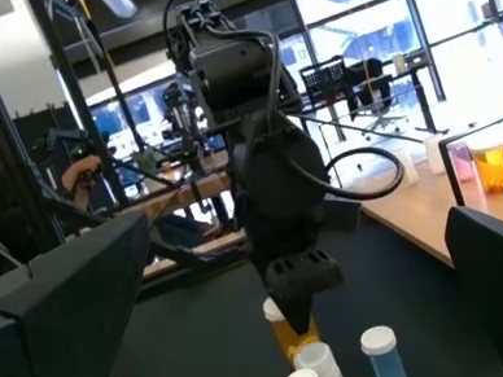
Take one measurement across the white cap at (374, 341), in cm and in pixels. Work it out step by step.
Physical size ≈ 2.8 cm
Edges: (361, 341), (396, 341)
Size in pixels = 396 - 361 = 35 px
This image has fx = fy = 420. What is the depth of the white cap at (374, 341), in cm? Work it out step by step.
Depth = focal length × physical size / size in pixels = 420 × 2.8 / 35 = 33.6 cm
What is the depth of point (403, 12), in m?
4.270
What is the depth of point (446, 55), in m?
4.214
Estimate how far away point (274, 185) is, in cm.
30.9
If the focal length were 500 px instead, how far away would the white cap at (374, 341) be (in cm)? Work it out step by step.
Depth = focal length × physical size / size in pixels = 500 × 2.8 / 35 = 40.0 cm
